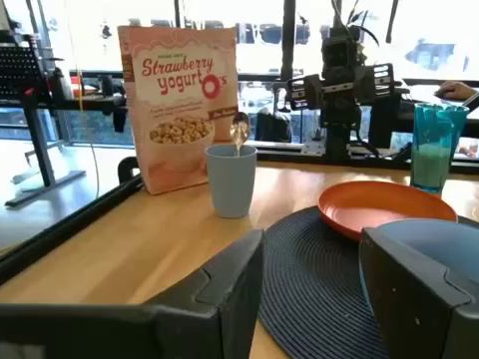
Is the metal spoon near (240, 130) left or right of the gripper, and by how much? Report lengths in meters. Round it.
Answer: Left 0.08 meters
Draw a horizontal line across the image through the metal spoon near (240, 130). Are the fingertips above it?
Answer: No
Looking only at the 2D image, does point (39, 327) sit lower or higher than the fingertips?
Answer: Lower
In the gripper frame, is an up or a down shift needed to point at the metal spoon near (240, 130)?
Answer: Down
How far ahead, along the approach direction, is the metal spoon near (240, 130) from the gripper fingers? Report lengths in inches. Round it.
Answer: Around 16 inches
